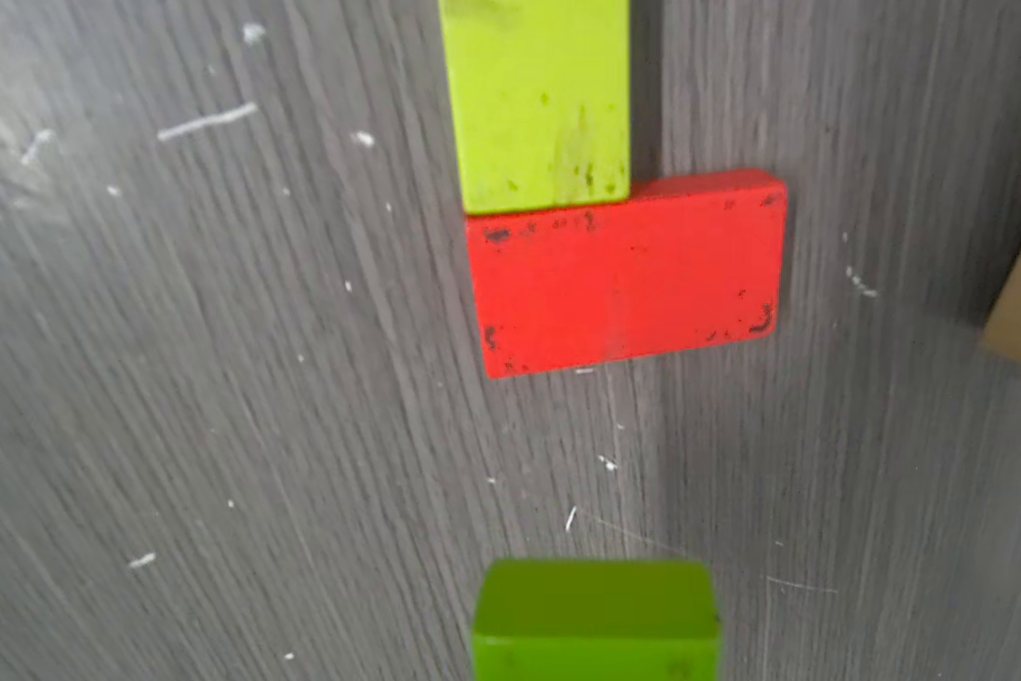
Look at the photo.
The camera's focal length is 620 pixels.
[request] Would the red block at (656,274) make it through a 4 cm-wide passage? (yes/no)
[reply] yes
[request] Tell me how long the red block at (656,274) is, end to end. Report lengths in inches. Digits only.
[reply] 2.4
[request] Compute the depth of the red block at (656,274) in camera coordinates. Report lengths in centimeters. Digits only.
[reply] 12.1
